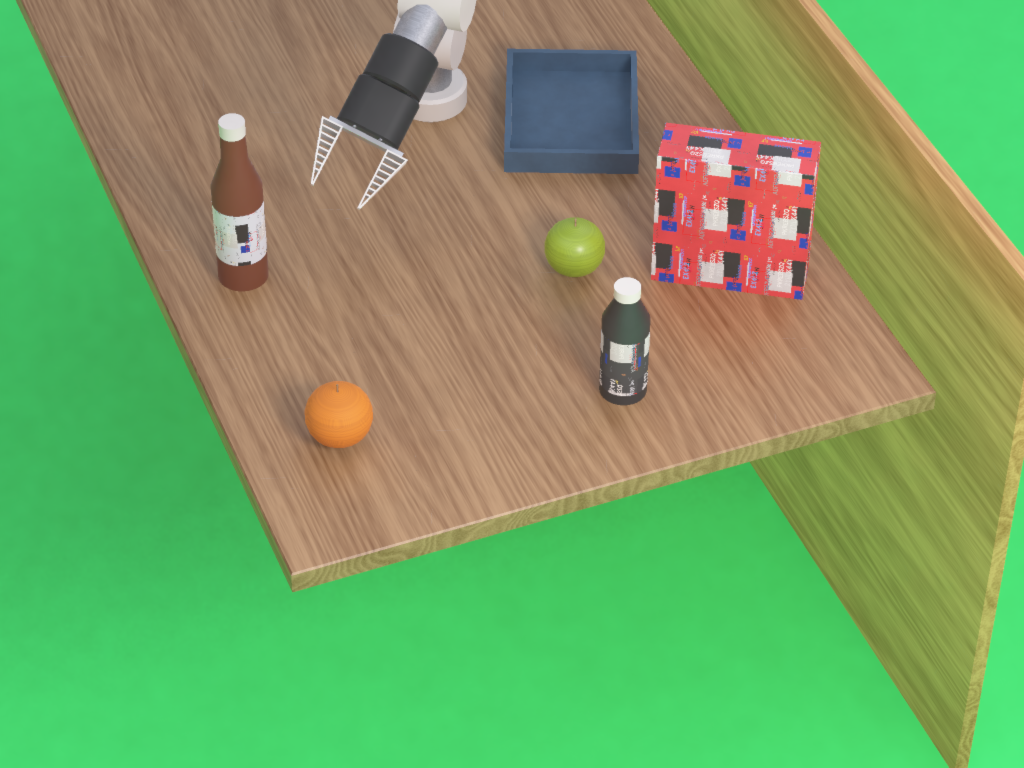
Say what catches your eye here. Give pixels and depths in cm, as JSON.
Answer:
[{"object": "tray", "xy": [571, 111], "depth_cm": 364.5}]

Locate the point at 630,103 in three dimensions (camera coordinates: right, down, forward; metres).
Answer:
(0.151, -0.358, 3.658)

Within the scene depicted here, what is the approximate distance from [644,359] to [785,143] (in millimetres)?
310

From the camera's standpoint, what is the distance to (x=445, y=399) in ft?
10.702

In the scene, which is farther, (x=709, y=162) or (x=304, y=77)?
(x=304, y=77)

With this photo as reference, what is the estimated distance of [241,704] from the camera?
3.881m

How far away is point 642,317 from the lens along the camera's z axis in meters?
3.184

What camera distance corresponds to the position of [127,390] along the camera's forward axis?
4.329 meters

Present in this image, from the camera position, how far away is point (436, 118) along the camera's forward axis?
142.68 inches

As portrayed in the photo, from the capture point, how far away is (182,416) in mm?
4289

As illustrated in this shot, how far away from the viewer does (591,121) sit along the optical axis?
3.631 meters

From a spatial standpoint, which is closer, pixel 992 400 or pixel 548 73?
pixel 992 400

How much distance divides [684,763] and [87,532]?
0.937 metres

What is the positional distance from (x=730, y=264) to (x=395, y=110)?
0.433 meters

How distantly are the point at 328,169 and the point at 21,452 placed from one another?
0.910 m

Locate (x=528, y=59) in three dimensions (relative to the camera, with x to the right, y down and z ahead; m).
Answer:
(0.021, -0.418, 3.695)

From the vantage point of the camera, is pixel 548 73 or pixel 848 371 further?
pixel 548 73

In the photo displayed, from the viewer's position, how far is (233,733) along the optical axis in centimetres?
384.4
